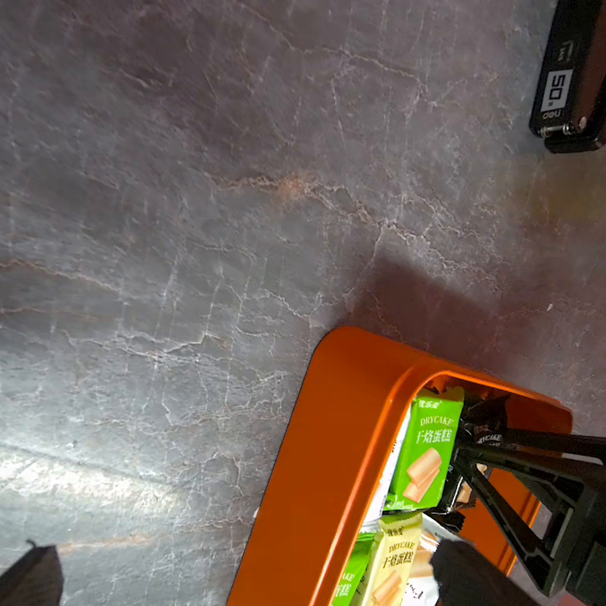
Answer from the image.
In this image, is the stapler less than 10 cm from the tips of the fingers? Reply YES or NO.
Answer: NO.
